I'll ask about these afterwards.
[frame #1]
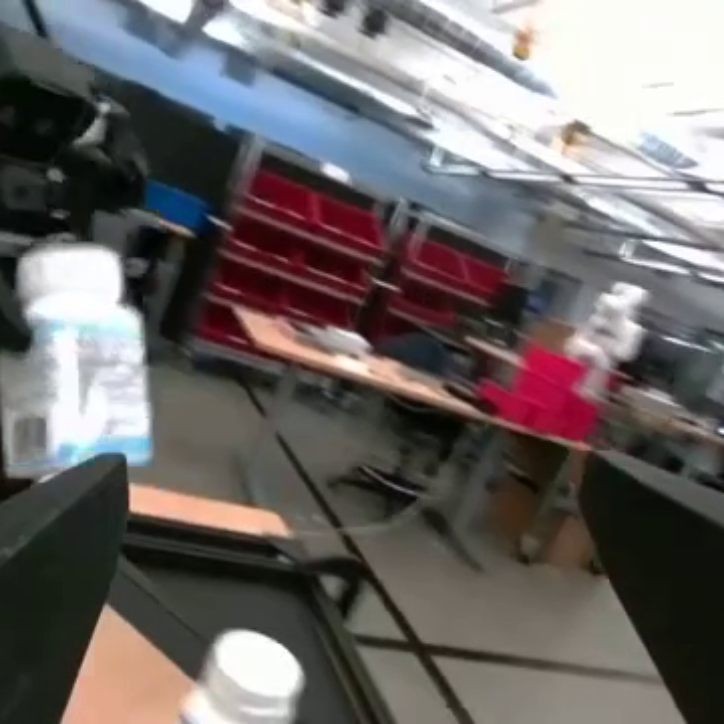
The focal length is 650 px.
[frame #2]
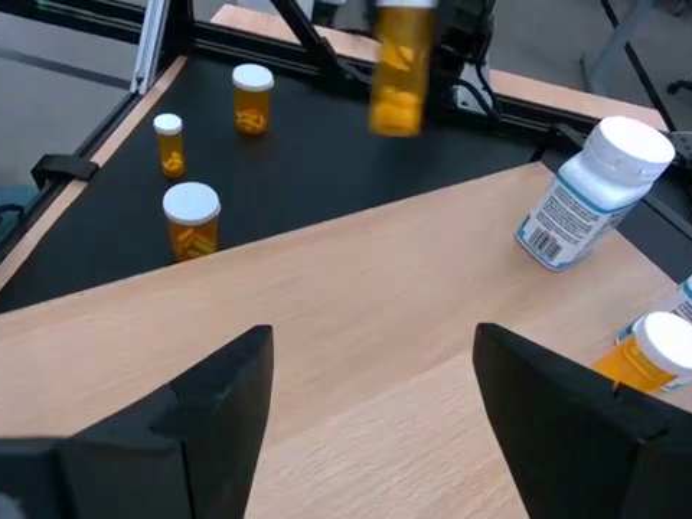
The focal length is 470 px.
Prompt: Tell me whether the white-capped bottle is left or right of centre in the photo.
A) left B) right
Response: B

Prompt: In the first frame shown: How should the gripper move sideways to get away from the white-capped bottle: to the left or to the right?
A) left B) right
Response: B

